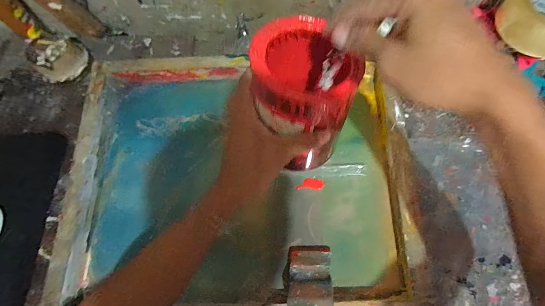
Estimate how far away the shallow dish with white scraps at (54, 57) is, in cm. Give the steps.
Opposite edges: (27, 59), (90, 59)
Actual size ~ 12.4 cm
Size in pixels = 90 - 27 = 63 px
Focal length ~ 290 px
Distance from the camera = focal length * actual size / size in pixels = 290 * 12.4 / 63 = 57.1 cm
